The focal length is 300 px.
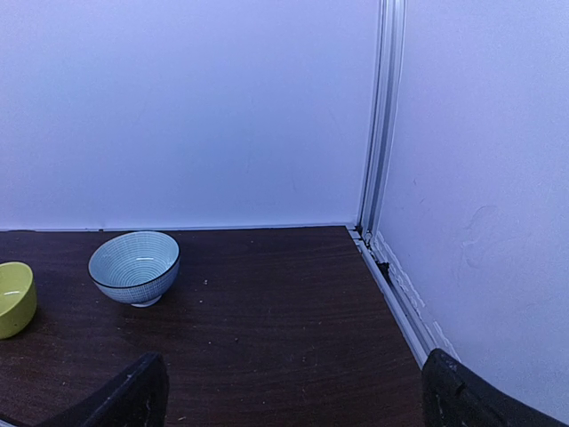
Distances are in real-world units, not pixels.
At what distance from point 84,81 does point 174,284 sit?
347mm

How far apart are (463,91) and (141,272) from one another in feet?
1.418

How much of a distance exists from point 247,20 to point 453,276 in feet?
1.427

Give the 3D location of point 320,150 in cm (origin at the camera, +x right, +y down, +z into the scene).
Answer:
(5.1, -9.7, 47.6)

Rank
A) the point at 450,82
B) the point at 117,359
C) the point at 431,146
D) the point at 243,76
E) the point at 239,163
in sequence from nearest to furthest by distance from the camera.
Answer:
1. the point at 117,359
2. the point at 450,82
3. the point at 431,146
4. the point at 243,76
5. the point at 239,163

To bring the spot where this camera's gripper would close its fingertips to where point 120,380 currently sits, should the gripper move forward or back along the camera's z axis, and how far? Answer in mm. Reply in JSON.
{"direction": "back", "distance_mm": 23}

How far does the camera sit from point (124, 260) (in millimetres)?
338

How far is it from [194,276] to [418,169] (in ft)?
1.085

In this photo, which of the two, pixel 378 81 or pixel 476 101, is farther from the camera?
pixel 378 81

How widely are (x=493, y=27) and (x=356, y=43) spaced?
234 millimetres

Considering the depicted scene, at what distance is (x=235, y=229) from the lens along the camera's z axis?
50.4 centimetres

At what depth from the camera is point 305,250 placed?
17.29 inches

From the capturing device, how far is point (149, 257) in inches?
13.69

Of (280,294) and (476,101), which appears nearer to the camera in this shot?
(476,101)

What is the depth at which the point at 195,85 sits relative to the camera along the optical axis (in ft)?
1.328

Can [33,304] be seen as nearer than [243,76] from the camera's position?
Yes

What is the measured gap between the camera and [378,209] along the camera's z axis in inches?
20.02

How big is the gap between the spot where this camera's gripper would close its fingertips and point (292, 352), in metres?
0.203

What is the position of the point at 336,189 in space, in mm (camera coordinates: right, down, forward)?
(81, -38, 510)

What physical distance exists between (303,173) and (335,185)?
0.198 feet

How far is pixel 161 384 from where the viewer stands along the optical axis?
87 millimetres

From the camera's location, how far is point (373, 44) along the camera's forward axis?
15.96 inches

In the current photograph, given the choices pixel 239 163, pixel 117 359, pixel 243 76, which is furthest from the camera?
pixel 239 163

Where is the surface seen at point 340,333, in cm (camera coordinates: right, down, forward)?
(5.5, 12.9, 30.0)

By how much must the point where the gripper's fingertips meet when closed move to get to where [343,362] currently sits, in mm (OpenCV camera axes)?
(52, 93, 174)

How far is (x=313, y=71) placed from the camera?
1.371 ft

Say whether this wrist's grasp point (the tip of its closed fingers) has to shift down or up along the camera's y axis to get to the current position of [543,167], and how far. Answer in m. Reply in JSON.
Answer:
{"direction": "up", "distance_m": 0.090}
